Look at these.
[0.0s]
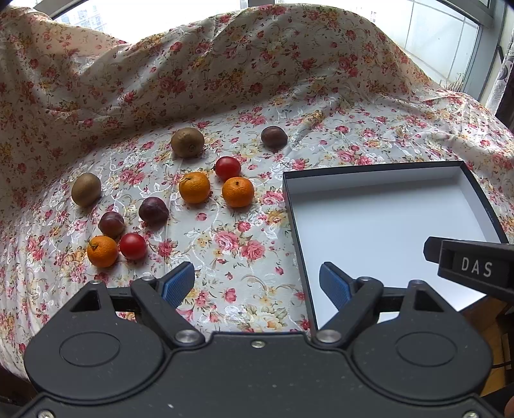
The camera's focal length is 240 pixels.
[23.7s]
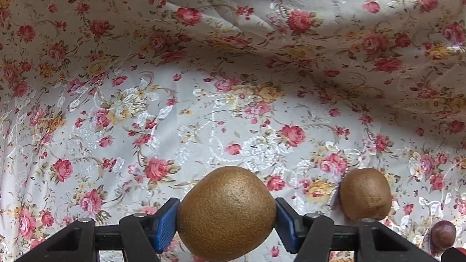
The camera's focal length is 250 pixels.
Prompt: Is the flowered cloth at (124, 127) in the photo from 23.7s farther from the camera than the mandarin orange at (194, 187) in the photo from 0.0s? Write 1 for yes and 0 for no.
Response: 0

